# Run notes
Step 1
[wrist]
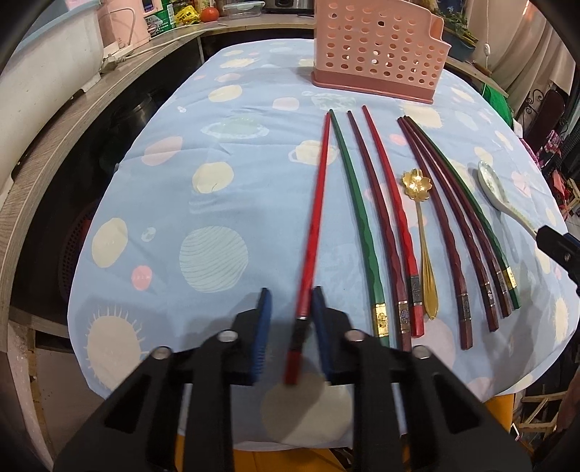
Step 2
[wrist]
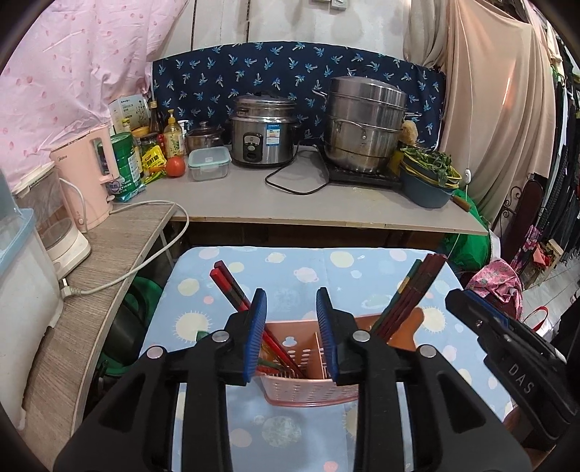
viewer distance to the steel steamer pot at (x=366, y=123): 60.7cm
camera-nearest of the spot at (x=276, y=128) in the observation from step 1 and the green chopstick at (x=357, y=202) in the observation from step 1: the green chopstick at (x=357, y=202) in the observation from step 1
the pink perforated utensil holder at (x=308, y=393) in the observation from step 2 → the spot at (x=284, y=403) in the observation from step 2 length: 7.7cm
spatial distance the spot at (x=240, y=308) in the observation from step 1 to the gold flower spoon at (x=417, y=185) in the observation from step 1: 16.3cm
